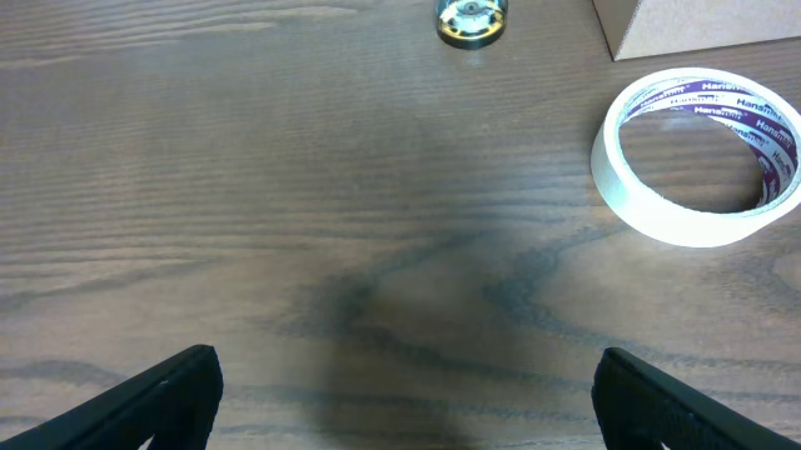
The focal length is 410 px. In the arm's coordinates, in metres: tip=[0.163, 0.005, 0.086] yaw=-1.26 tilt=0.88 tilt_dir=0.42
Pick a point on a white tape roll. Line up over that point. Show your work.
White tape roll: at (710, 93)
Where the gripper would land: (429, 387)
Gap right in the image ≈ 0.148 m
Gap up in the image ≈ 0.141 m
Image right, in the arm's axes = (cos(yaw), sin(yaw)) = (cos(-1.26), sin(-1.26)) = (0.306, -0.952)
Image up, in the arm's axes = (-sin(yaw), cos(yaw)) = (0.952, 0.306)
Move = gap right × image right + gap up × image up = 0.148 × (0.306, -0.952) + 0.141 × (0.952, 0.306) = (0.180, -0.098) m
New position = tip + move = (0.163, 0.005) + (0.180, -0.098) = (0.343, -0.093) m
Distance to move = √(0.180² + (-0.098)²) = 0.205 m
Lined up before the move (within 0.02 m)? 0.205 ≥ 0.02, so no
